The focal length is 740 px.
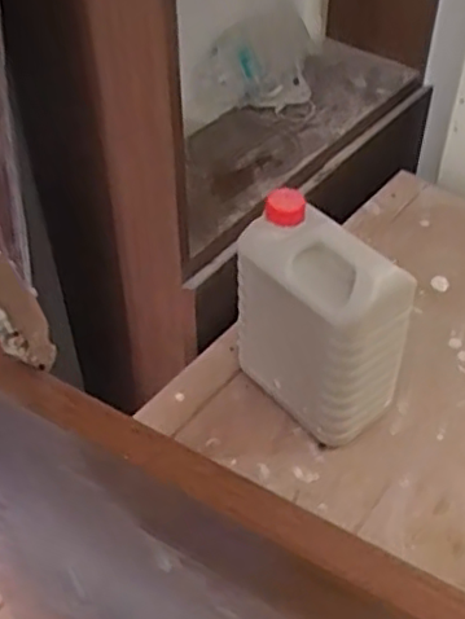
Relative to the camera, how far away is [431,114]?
1.400 metres

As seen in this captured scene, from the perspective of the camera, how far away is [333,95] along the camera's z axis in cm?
123.9

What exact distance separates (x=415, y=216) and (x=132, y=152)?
1.435ft

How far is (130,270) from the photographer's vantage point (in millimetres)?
1055

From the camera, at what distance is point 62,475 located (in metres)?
0.392

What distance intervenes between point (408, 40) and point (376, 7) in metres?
0.099

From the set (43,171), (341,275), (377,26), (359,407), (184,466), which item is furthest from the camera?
(377,26)

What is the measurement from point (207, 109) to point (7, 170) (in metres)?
0.506

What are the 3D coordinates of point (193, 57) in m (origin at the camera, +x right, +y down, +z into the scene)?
(-0.064, -0.431, 1.279)

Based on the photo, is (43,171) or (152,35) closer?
(152,35)

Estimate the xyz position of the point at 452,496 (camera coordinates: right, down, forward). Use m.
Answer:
(0.234, 0.199, 0.762)

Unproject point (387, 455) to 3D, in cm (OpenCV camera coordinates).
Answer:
(17.3, 16.2, 80.3)

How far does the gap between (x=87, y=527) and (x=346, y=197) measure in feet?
2.839

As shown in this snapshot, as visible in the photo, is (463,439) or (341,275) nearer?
(341,275)

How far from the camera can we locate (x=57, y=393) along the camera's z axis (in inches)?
14.62

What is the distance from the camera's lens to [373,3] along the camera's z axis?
4.659 feet

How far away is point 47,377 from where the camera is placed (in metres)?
0.378

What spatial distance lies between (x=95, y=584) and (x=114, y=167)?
0.579 metres

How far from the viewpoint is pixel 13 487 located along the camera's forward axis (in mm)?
450

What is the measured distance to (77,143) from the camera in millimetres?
912

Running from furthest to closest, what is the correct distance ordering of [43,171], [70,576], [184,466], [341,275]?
[43,171] → [341,275] → [70,576] → [184,466]

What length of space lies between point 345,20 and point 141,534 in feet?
4.183

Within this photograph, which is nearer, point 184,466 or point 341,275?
point 184,466
